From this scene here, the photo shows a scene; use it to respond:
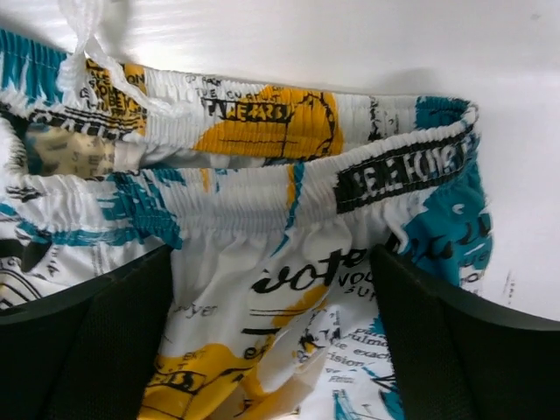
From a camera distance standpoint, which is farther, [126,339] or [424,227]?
[424,227]

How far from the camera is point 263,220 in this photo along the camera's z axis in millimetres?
116

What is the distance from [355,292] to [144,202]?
8.4cm

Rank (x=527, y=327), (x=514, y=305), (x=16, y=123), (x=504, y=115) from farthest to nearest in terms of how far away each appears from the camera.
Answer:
(x=514, y=305), (x=504, y=115), (x=16, y=123), (x=527, y=327)

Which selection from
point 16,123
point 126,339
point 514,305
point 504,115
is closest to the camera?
point 126,339

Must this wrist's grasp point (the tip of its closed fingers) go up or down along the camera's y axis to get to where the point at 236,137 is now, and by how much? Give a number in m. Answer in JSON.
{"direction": "up", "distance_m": 0.046}

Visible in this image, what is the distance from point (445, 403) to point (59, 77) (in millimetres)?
157

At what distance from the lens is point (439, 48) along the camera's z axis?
0.446ft

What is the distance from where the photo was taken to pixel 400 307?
4.36 inches

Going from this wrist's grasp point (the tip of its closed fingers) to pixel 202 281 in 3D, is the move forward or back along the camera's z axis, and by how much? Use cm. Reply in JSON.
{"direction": "back", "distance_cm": 2.9}

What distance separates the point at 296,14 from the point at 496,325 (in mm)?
120

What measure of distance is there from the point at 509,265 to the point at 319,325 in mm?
111

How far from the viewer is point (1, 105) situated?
0.120 meters

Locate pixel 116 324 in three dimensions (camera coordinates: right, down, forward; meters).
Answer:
(-0.048, 0.033, 0.096)

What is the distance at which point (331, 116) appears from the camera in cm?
13.5

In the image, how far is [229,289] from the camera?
4.66 inches

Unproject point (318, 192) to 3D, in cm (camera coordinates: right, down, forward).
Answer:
(1.0, -0.5, 11.4)

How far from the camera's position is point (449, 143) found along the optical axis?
0.406ft

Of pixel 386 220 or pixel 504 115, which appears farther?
pixel 504 115

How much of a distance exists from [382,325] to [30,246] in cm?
13.4

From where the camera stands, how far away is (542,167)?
0.520ft

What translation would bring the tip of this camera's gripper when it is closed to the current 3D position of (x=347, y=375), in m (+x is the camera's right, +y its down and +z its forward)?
(0.037, 0.067, 0.025)

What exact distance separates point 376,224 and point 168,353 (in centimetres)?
8.6

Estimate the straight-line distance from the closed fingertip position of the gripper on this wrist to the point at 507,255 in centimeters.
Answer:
12.1

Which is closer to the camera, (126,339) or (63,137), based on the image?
(126,339)

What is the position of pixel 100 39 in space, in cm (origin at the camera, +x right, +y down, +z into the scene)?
(-6.8, -6.1, 12.4)

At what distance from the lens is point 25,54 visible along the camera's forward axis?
120 millimetres
